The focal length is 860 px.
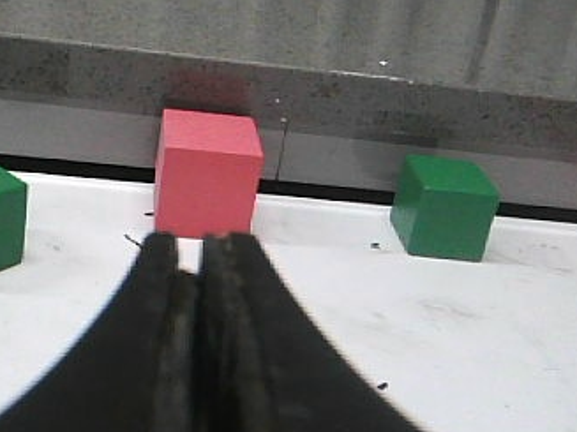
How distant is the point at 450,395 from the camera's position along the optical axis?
1.469 feet

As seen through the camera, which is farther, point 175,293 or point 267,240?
point 267,240

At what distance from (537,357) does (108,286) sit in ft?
0.76

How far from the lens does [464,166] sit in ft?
1.90

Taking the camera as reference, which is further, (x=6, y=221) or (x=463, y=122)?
(x=463, y=122)

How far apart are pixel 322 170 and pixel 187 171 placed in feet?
0.43

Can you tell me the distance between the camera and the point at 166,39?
1.866 ft

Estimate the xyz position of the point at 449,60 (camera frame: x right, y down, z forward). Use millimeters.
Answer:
(117, -113, 635)

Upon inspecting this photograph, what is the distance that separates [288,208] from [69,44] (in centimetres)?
18.2

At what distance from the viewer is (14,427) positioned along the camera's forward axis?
71mm

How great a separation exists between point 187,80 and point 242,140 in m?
0.06

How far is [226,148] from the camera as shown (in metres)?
0.51

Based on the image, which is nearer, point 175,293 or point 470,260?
point 175,293

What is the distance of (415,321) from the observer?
49.9 cm

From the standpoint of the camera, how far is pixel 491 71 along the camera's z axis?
629mm

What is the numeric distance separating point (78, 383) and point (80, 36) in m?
0.50

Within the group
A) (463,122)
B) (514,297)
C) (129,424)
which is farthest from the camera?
(463,122)

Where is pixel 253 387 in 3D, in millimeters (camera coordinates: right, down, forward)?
(-3, 16, 84)

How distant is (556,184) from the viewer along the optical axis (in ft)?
2.07

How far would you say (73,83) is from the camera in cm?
54.7

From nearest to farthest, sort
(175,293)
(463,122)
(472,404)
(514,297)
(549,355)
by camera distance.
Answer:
(175,293) → (472,404) → (549,355) → (514,297) → (463,122)

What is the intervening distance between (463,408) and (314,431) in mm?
383

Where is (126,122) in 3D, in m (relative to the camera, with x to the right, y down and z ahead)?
(-0.108, -0.062, 0.570)
